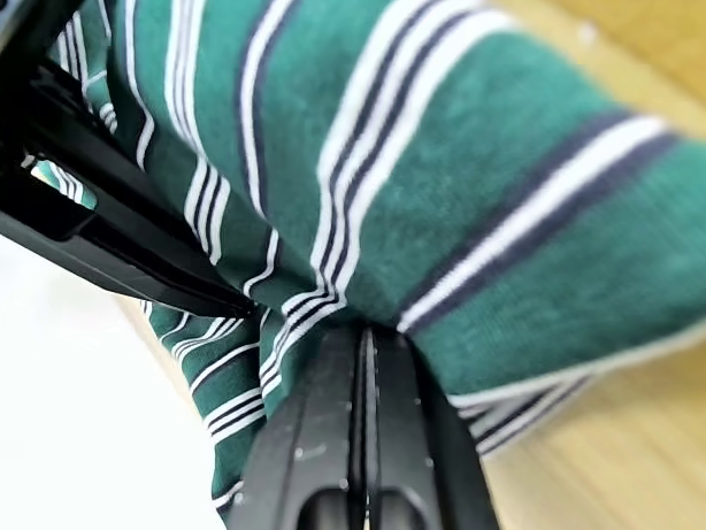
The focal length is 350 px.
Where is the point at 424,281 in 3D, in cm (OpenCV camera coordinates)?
(1.4, 0.3, 6.9)

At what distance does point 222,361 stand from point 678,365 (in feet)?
0.423

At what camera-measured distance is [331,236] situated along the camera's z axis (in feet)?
0.258

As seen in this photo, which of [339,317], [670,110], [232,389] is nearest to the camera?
[670,110]

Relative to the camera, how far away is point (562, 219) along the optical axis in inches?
2.33

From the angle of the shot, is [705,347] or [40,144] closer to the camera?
[705,347]

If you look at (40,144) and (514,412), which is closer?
(514,412)

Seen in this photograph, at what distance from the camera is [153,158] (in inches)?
4.53

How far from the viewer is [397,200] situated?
6.7 centimetres

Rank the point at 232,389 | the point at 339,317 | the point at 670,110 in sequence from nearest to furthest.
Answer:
the point at 670,110 → the point at 339,317 → the point at 232,389

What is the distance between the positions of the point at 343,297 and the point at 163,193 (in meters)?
0.075

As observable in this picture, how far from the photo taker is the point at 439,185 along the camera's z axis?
0.063 m

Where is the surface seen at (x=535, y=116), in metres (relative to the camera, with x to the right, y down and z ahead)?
(0.030, -0.024, 0.059)

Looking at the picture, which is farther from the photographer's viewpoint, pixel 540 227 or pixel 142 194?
pixel 142 194

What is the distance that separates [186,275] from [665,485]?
0.473ft

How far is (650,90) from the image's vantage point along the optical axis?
0.190 ft

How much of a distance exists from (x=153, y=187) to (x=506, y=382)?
0.388ft

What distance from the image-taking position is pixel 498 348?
2.49 inches

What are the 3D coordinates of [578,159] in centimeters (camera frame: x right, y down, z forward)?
(3.7, -1.7, 5.7)

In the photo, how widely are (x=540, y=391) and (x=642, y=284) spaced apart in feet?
0.089

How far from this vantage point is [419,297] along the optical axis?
0.219 ft

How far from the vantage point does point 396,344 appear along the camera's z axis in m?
0.070
